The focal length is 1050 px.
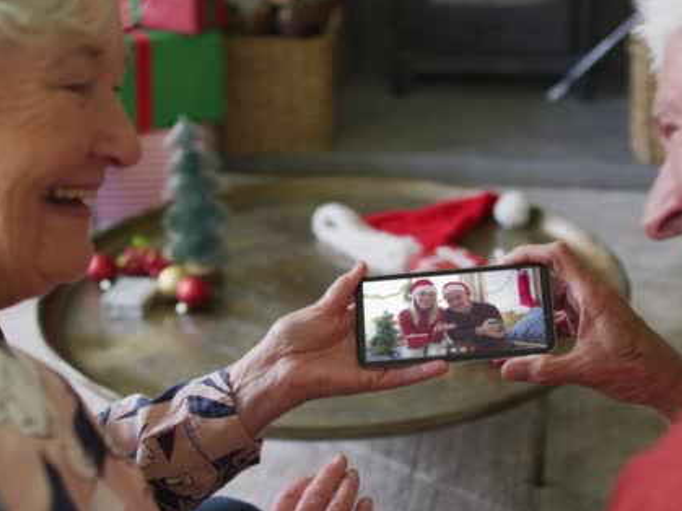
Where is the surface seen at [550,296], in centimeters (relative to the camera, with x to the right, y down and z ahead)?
(26, 5, 129)

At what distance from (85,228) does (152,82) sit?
5.62ft

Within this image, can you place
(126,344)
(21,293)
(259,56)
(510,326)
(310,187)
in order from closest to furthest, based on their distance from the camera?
1. (21,293)
2. (510,326)
3. (126,344)
4. (310,187)
5. (259,56)

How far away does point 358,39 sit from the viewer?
4.04 metres

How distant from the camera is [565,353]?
1217mm

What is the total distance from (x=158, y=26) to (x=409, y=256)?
46.1 inches

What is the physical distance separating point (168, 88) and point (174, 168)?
0.77m

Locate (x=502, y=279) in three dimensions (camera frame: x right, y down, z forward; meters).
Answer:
(0.20, 0.03, 1.30)

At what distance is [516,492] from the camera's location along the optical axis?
1.88 metres

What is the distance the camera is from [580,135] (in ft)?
11.4

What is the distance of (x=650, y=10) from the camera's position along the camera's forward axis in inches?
37.7

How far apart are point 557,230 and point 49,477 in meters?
1.63

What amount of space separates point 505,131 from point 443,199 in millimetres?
1259

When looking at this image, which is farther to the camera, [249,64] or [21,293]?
[249,64]

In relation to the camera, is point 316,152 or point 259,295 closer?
point 259,295

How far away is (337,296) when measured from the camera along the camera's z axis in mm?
1264

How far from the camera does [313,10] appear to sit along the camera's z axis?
3.20 meters

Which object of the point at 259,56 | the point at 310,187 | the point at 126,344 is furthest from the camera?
the point at 259,56

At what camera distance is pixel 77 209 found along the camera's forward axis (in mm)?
1012

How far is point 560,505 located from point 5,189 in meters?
1.25

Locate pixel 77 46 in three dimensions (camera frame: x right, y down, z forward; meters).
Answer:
(-0.23, -0.18, 0.91)

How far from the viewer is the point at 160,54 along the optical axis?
8.84 ft

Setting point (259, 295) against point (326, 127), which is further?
point (326, 127)
